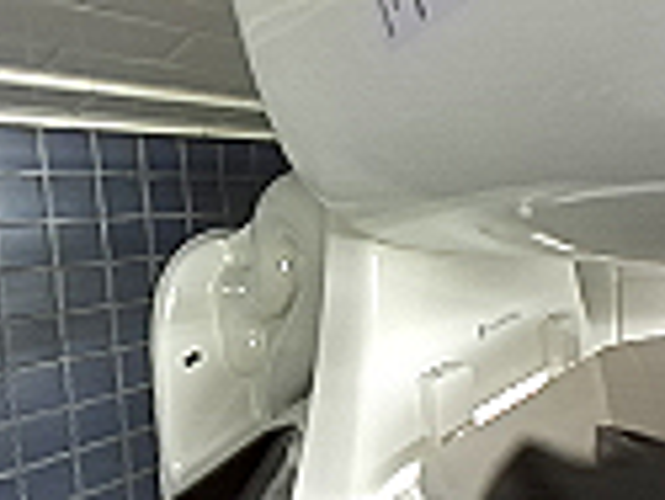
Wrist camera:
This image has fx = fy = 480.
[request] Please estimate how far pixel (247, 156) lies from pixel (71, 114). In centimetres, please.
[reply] roughly 22.7 centimetres
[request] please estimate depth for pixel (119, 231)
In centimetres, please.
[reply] roughly 60.9 centimetres
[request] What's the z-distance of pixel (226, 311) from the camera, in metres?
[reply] roughly 0.643 metres
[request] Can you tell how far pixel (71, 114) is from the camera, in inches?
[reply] roughly 22.5 inches
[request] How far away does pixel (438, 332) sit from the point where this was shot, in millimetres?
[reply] roughly 327 millimetres
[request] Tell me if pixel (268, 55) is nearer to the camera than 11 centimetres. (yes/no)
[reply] no
